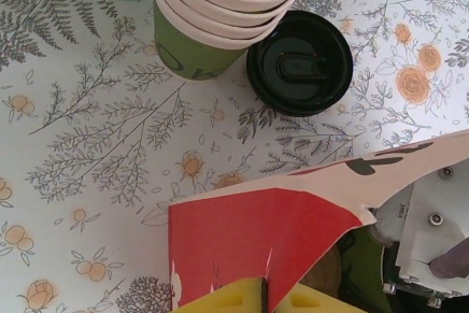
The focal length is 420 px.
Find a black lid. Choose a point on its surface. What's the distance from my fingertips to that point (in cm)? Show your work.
Where the fingertips would meet: at (266, 301), depth ≈ 9.4 cm
Black lid: at (301, 66), depth ≈ 36.9 cm
Forward = object depth − fingertip depth = 36.9 − 9.4 = 27.5 cm
Right of the fingertips ≈ 3.6 cm
Down from the fingertips ≈ -10.6 cm
Total distance = √(forward² + right² + down²) = √(27.5² + 3.6² + (-10.6)²) = 29.7 cm
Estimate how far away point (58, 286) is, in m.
0.290
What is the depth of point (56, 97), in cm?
31.6
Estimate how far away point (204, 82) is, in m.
0.356
